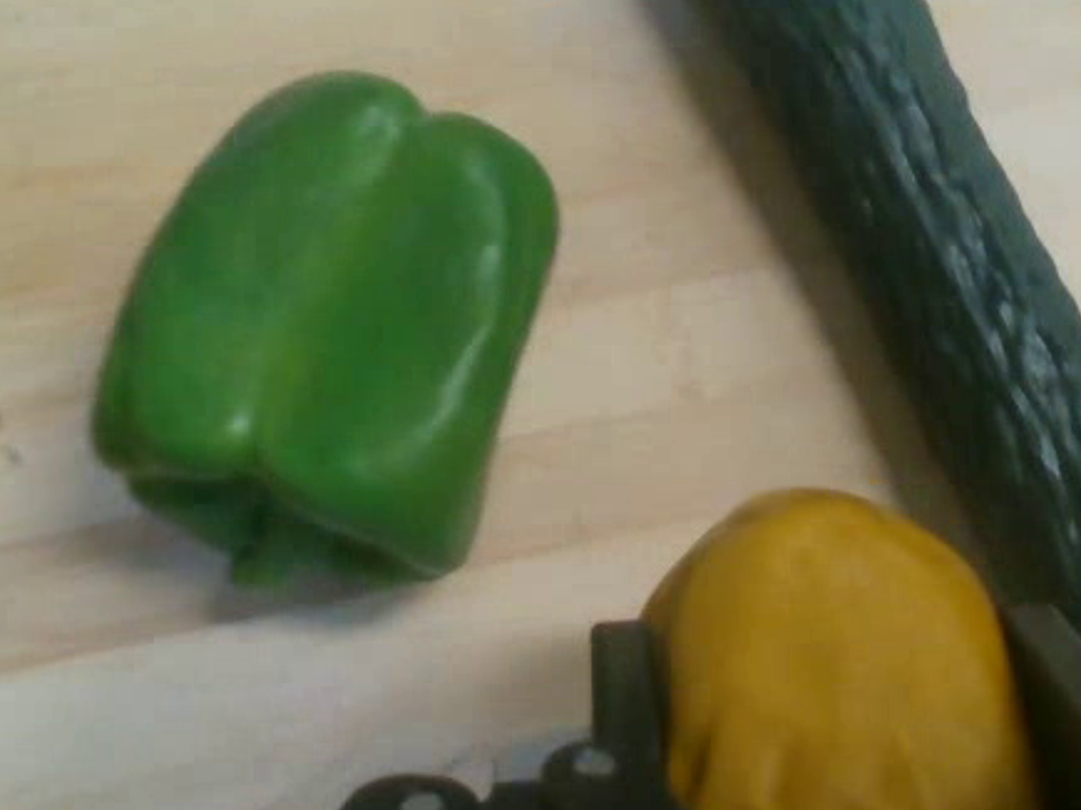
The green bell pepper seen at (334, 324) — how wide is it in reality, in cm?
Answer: 6.2 cm.
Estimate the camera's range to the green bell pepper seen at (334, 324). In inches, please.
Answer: 9.4 in.
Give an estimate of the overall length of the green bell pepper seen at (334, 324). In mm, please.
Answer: 89 mm.
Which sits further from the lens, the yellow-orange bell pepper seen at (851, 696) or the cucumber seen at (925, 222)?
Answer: The cucumber.
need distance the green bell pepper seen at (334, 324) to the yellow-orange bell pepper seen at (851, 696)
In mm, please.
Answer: 110 mm.
